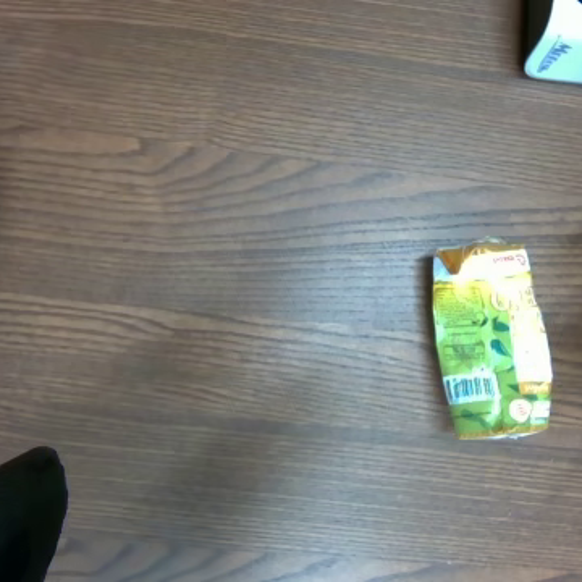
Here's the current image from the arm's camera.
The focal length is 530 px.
Input: How far does the packet lie from the point of view of this shot? Answer in millimeters.
Output: 344
Input: I need the width of the packet. Answer in millimeters.
Output: 73
Input: Figure out the length of the packet. Answer in millimeters.
Output: 131
